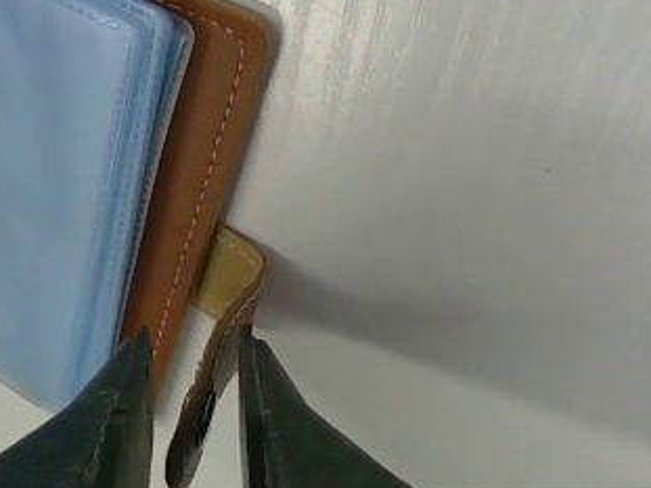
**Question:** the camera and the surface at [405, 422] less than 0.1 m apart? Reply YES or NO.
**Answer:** NO.

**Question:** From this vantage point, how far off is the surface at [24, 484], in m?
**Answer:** Close to 0.080 m.

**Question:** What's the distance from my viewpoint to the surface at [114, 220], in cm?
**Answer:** About 15.1 cm.

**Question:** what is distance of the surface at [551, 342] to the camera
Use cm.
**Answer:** 14.8 cm, roughly.

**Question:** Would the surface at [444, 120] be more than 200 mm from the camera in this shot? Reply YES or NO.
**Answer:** NO.

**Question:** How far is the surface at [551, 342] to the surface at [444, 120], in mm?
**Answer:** Estimated: 44 mm.

